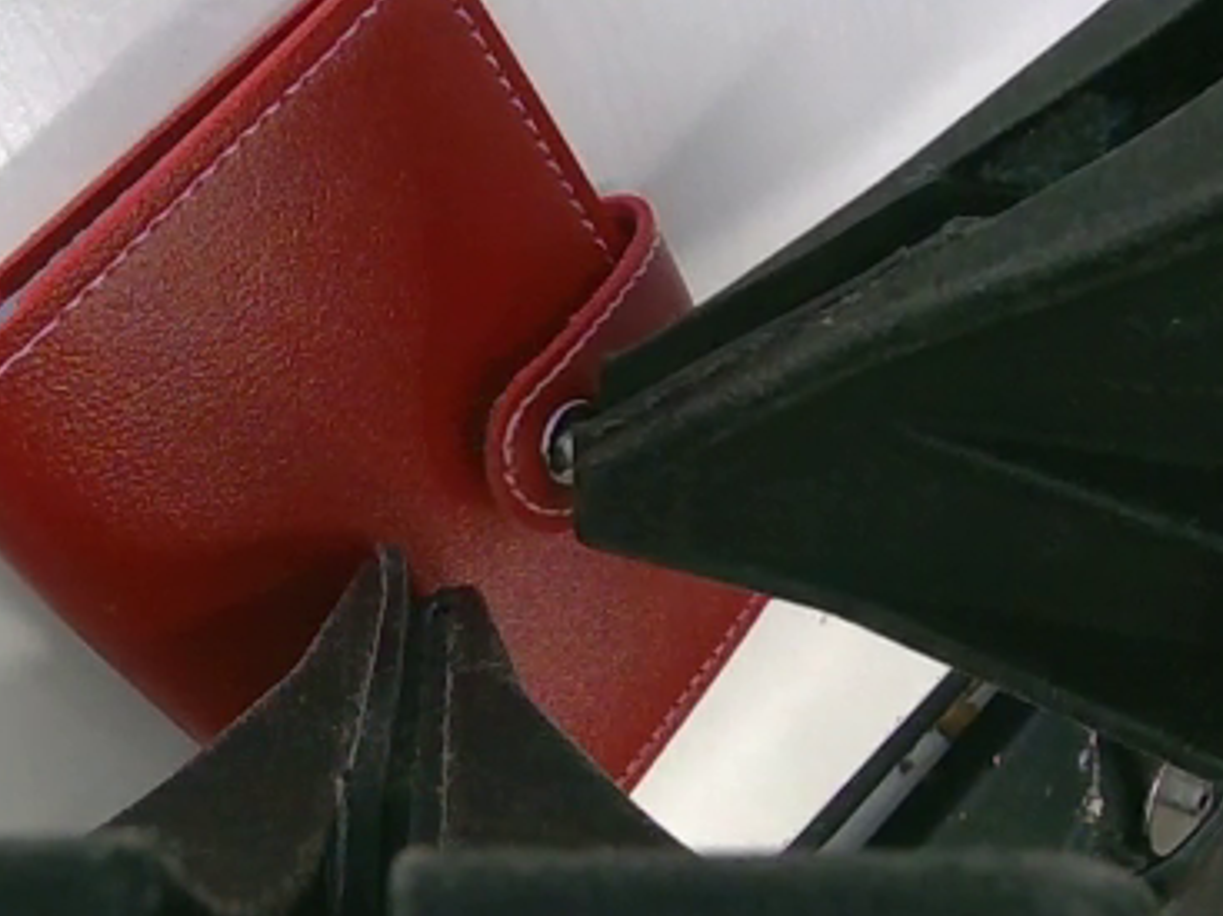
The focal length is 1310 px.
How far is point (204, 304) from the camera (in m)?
0.129
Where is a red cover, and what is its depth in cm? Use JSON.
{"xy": [291, 351], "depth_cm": 13.6}
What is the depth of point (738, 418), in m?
0.121
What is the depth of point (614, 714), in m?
0.175
